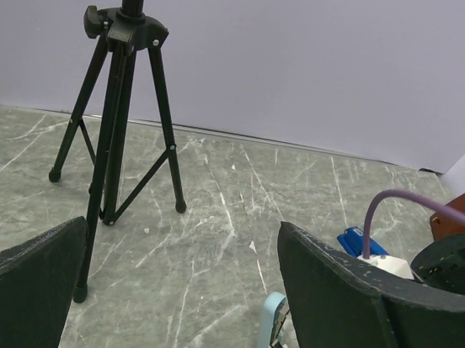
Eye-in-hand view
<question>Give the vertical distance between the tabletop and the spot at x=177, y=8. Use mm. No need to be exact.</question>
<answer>234</answer>
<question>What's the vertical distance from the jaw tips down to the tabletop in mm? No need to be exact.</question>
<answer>303</answer>
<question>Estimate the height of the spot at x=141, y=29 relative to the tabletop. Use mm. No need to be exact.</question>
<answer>305</answer>
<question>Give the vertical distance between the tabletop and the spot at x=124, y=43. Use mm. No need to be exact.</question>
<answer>297</answer>
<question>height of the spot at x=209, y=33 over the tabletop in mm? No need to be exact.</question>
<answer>204</answer>
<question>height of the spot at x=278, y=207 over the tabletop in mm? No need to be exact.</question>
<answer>0</answer>
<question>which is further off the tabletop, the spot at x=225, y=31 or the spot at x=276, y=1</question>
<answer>spot at x=276, y=1</answer>
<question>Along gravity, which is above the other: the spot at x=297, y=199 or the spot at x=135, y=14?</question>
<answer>spot at x=135, y=14</answer>
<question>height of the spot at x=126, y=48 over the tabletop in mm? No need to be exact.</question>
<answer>293</answer>
